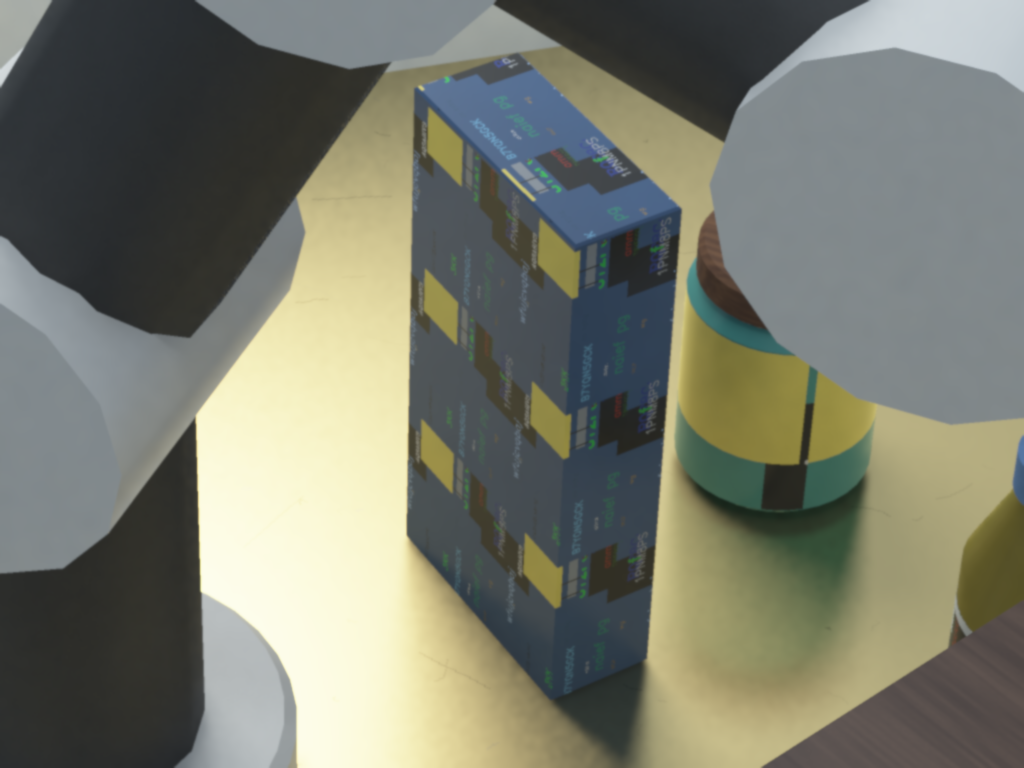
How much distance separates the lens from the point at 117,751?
1.114 meters

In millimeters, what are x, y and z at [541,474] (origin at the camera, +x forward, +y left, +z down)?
(1162, -9, 28)

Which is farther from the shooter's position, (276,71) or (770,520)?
(770,520)

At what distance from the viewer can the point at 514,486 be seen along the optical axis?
3.876ft

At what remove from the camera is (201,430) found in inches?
51.45

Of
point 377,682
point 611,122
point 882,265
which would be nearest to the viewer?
point 882,265

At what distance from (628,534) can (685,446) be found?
0.106 metres

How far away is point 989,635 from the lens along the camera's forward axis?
24.22 inches

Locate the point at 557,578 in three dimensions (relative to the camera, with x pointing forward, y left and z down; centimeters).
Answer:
(117.7, -1.4, 6.0)

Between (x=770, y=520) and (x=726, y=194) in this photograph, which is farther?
(x=770, y=520)

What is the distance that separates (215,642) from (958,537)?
0.865 feet

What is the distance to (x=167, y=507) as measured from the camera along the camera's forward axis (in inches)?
42.14

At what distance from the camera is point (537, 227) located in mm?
1108

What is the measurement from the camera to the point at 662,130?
4.744 feet

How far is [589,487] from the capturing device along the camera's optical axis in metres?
1.160

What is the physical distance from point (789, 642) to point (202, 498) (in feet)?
0.673

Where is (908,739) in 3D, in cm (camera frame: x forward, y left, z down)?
(59.7, -6.2, 5.6)

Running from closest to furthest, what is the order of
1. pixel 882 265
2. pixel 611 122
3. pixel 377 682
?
pixel 882 265 → pixel 377 682 → pixel 611 122

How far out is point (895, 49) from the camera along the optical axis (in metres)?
0.839

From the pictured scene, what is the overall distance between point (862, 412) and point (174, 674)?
274 mm

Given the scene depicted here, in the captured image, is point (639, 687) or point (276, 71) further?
point (639, 687)

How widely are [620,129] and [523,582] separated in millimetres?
296

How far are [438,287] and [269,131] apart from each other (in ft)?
0.820
